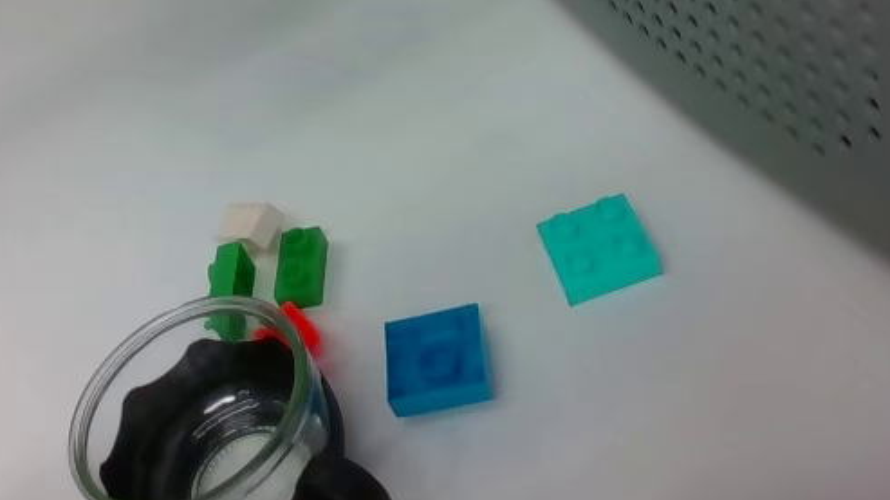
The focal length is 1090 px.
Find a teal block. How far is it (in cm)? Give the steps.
Position in the image: (600, 250)
Edge pixels: (554, 264), (644, 231)
Size in the image = sqrt((644 - 554)^2 + (264 - 231)^2) = 96 px
Actual size ≈ 3.1 cm
Depth = focal length * actual size / size in the image = 1090 * 3.1 / 96 = 35.2 cm
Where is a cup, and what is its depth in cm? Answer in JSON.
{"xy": [208, 441], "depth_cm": 36.2}
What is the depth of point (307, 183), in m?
0.451
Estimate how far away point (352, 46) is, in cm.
51.0
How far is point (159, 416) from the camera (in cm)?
35.5
